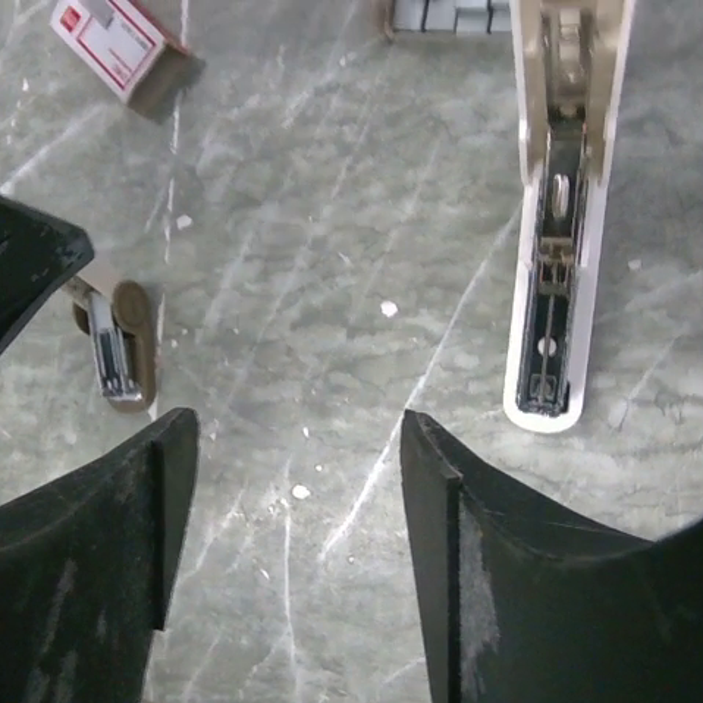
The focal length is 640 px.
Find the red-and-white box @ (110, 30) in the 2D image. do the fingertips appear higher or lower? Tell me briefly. In the 2D image, the fingertips appear lower than the red-and-white box @ (110, 30).
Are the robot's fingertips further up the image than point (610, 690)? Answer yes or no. Yes.
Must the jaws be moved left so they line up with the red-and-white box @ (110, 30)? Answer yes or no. yes
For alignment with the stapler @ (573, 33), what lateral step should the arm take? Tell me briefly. 66 mm right.
